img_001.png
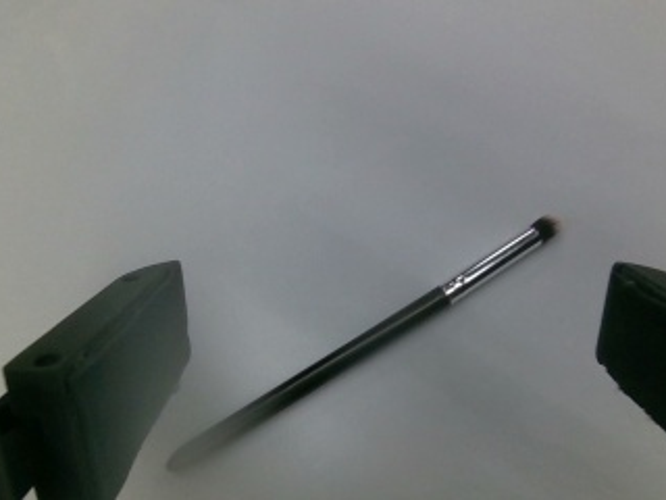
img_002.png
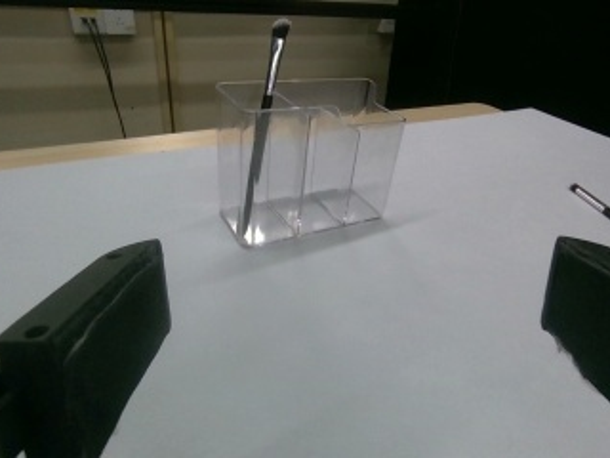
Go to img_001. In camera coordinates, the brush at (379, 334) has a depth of 5.9 inches.
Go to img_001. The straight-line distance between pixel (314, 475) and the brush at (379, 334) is 1.9 inches.
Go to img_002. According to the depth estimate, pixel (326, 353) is 8.8 inches from the camera.
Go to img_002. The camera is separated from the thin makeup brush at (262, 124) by 9.7 inches.
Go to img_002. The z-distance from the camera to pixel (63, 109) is 51.2 inches.
